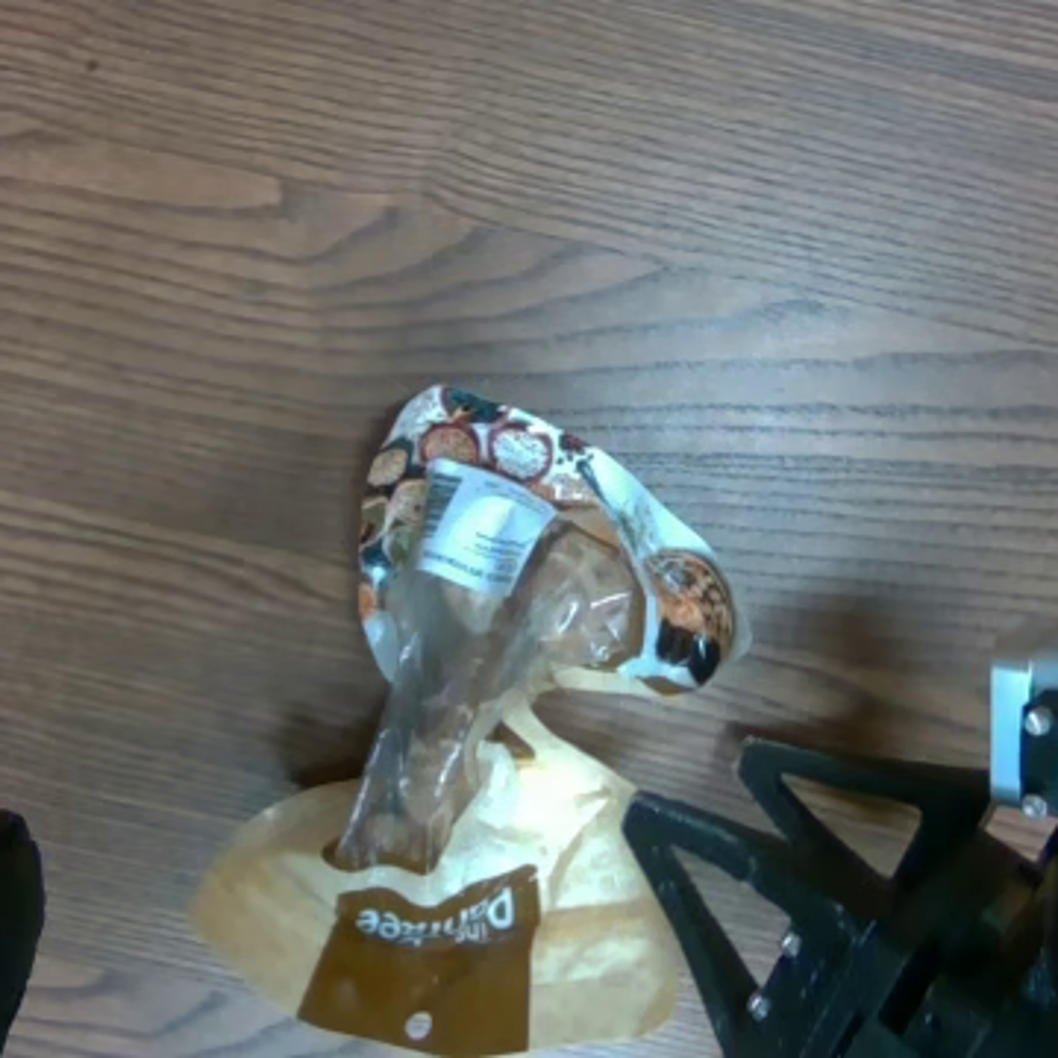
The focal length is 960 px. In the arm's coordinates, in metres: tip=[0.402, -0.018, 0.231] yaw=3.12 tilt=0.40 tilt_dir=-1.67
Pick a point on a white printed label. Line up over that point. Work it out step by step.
White printed label: at (483, 524)
Going straight down, the gripper lands at: (506, 608)
Offset right in the image ≈ -0.008 m
Offset up in the image ≈ 0.024 m
Image right, in the arm's axes = (cos(yaw), sin(yaw)) = (cos(3.12), sin(3.12)) = (-1.000, 0.022)
Image up, in the arm's axes = (-sin(yaw), cos(yaw)) = (-0.022, -1.000)
Move = offset right × image right + offset up × image up = -0.008 × (-1.000, 0.022) + 0.024 × (-0.022, -1.000) = (0.007, -0.024) m
Goal = tip + move = (0.402, -0.018) + (0.007, -0.024) = (0.409, -0.042) m
Distance to move = √(0.007² + (-0.024)²) = 0.025 m
Already lined up (within 0.02 m)? 0.025 ≥ 0.02, so no
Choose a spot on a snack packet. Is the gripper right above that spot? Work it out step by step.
Snack packet: at (424, 900)
Going straight down, the gripper lands at: (506, 608)
Offset right in the image ≈ -0.025 m
Offset up in the image ≈ -0.090 m
Image right, in the arm's axes = (cos(yaw), sin(yaw)) = (cos(3.12), sin(3.12)) = (-1.000, 0.022)
Image up, in the arm's axes = (-sin(yaw), cos(yaw)) = (-0.022, -1.000)
Move = offset right × image right + offset up × image up = -0.025 × (-1.000, 0.022) + (-0.090) × (-0.022, -1.000) = (0.027, 0.089) m
Goal = tip + move = (0.402, -0.018) + (0.027, 0.089) = (0.429, 0.071) m
Distance to move = √(0.027² + 0.089²) = 0.093 m
Lined up (within 0.02 m)? 0.093 ≥ 0.02, so no
